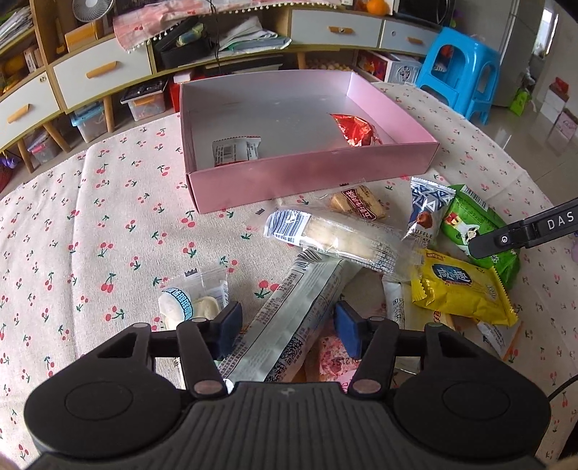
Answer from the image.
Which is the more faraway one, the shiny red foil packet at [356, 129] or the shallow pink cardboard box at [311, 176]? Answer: shiny red foil packet
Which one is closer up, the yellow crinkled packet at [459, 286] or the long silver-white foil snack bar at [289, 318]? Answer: long silver-white foil snack bar
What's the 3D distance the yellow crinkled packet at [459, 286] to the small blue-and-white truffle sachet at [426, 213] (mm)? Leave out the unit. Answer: 59
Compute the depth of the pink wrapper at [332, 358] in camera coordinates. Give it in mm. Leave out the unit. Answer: 135
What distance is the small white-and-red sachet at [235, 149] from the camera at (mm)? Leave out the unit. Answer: 244
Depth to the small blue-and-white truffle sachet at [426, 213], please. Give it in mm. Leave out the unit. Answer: 179
